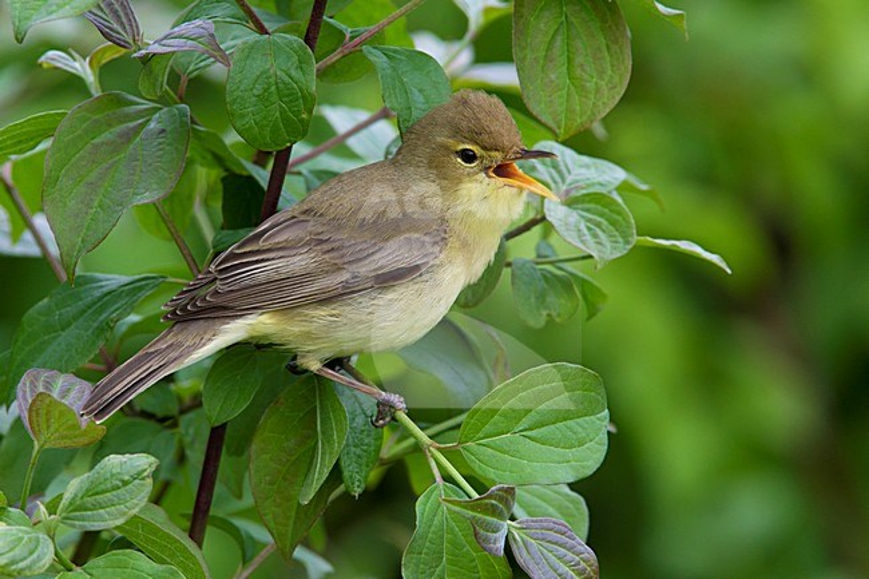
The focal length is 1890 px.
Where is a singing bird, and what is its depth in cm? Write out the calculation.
Pixel: (354, 256)
Edges: (82, 412), (543, 151)
Span in pixels = √((543 - 82)² + (412 - 151)²) = 530 px
Actual span ≈ 13.0 cm
Distance = focal length · actual span / span in pixels = 1890 · 13.0 / 530 = 46.4 cm
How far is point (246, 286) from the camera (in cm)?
44.4
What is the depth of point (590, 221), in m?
0.43
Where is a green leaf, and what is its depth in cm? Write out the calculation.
Pixel: (110, 166)
Edges: (55, 236), (177, 104)
Span in pixels = √((177 - 55)² + (236 - 104)²) = 180 px
Actual span ≈ 3.7 cm
Distance = focal length · actual span / span in pixels = 1890 · 3.7 / 180 = 38.9 cm
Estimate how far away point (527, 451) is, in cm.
38.8
